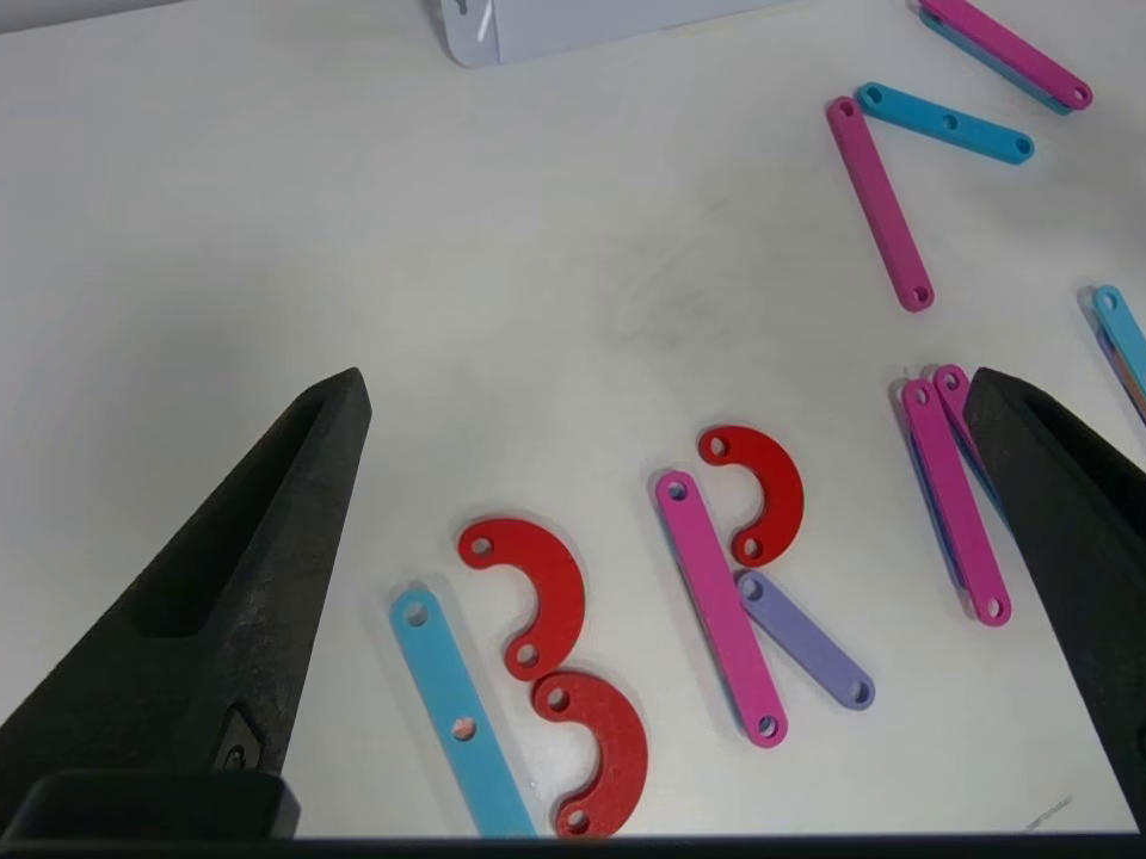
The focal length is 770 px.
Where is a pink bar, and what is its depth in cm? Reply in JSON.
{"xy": [843, 115], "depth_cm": 43.3}
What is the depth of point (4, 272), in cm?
31.7
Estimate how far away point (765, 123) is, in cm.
42.6
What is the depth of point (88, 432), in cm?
31.2
